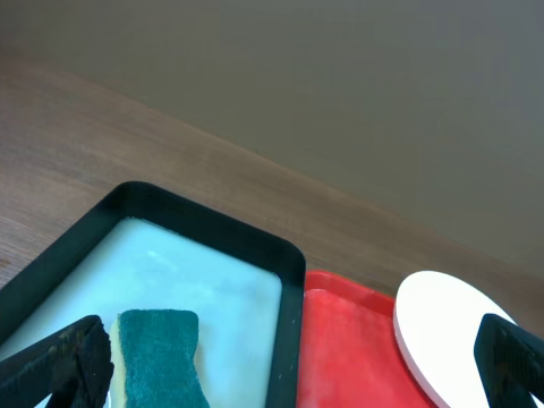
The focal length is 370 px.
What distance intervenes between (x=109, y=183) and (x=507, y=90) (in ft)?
1.812

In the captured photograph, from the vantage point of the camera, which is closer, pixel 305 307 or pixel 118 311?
pixel 118 311

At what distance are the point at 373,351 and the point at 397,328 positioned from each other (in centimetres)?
3.2

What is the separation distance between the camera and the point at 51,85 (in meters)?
0.533

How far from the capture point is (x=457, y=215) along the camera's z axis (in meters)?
0.628

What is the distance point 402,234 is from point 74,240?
474 mm

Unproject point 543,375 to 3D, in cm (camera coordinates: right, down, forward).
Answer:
(5.2, 3.3, 6.7)

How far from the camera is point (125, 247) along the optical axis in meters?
0.331

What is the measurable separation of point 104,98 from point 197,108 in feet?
0.448

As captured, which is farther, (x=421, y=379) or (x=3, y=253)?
(x=421, y=379)

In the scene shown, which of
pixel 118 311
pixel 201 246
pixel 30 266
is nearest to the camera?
pixel 30 266

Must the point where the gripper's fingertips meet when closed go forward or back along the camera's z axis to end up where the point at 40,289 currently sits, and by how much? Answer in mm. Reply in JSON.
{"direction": "forward", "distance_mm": 158}

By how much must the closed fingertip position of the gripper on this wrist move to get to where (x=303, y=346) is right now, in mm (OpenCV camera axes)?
(23, 89, 222)

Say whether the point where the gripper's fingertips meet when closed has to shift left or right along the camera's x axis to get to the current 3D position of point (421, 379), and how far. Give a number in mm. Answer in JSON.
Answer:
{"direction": "right", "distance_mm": 127}

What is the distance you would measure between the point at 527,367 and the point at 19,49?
732 millimetres

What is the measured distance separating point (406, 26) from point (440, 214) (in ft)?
1.038

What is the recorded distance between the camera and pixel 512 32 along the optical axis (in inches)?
19.04

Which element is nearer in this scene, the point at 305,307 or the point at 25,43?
the point at 305,307

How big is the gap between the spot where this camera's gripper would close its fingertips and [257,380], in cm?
20.1

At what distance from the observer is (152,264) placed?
327mm

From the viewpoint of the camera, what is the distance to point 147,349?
23.1cm

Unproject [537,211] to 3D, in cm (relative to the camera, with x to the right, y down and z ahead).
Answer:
(45.7, 1.3, 60.2)

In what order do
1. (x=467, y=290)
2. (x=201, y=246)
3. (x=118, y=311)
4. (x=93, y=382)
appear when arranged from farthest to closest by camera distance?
1. (x=467, y=290)
2. (x=201, y=246)
3. (x=118, y=311)
4. (x=93, y=382)

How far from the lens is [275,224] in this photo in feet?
1.522

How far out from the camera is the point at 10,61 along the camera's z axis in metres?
0.544

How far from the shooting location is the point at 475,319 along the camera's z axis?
41.3cm

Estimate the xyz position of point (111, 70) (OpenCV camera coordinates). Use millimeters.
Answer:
(-253, -211, 594)
